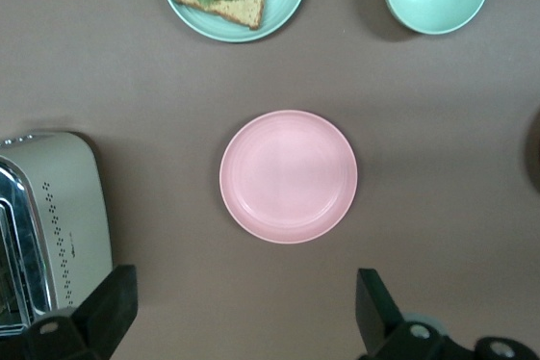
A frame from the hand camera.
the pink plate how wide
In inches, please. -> 7.9 inches
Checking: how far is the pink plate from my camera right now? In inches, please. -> 21.9 inches
